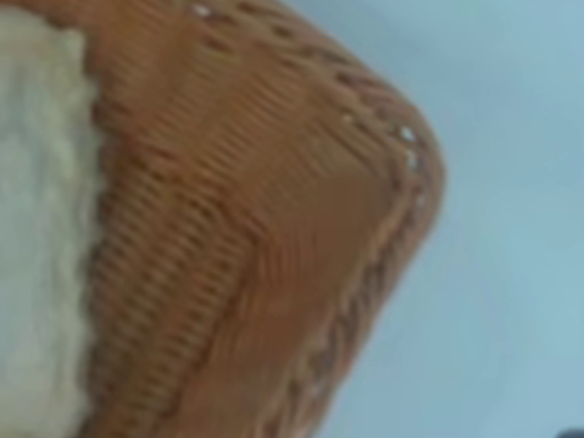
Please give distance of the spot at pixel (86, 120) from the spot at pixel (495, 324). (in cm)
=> ~17 cm
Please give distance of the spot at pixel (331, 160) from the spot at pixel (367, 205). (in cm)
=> ~3 cm
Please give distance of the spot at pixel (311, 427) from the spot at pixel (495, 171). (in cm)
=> ~16 cm
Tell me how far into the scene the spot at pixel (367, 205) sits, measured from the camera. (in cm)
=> The spot at pixel (367, 205) sits about 42 cm away.
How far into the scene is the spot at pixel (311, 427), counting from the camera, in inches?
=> The spot at pixel (311, 427) sits about 15 in away.
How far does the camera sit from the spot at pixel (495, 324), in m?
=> It's 0.50 m away.
